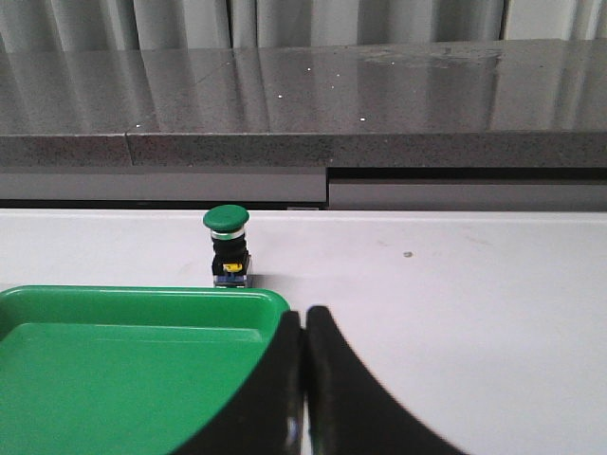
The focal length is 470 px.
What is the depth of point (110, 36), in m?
1.047
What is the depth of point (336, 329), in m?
0.100
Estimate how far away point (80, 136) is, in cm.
53.0
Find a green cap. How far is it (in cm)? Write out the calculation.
Position in the image: (224, 218)
Opposite edges: (203, 218), (248, 218)
Size in pixels = 248 - 203 = 45 px
Actual size: about 3.8 cm
Distance from the camera = focal length * actual size / size in pixels = 470 * 3.8 / 45 = 39.7 cm
